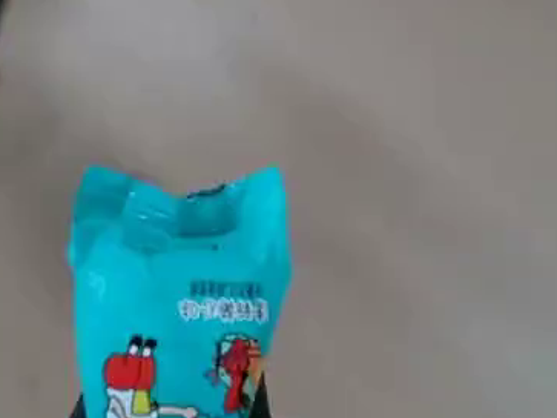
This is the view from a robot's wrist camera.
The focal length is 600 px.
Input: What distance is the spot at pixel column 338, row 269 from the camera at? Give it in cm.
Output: 51.4 cm
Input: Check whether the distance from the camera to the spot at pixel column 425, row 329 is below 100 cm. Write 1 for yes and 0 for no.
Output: 1
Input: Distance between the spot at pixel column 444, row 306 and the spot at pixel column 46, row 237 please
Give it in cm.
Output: 36.1 cm
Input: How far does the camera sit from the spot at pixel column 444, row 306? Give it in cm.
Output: 50.0 cm
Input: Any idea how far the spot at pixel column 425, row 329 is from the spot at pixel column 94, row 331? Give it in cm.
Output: 42.0 cm
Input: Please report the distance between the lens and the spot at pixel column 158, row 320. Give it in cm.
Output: 11.6 cm
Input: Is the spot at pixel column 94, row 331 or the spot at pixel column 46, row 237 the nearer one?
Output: the spot at pixel column 94, row 331
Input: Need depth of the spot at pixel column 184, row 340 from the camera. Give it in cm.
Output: 11.6 cm
